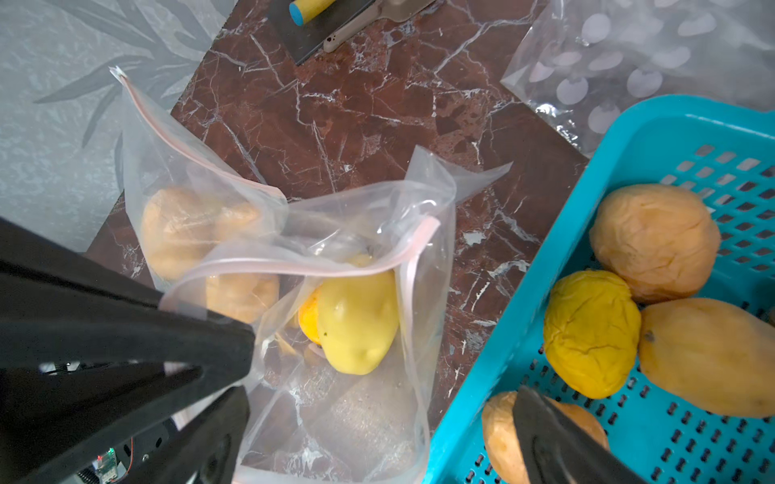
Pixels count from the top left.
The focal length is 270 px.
If the hand keeps moving straight where it points, how far until the fingertips are level with the yellow wrinkled potato seen at (176, 224)? (in centimeters) No need to be exact.
Around 18 centimeters forward.

What's the horizontal offset of the yellow wrinkled potato seen at (176, 224) from the tool tip in this view? (in centimeters) No need to be exact.
Roughly 20 centimeters left.

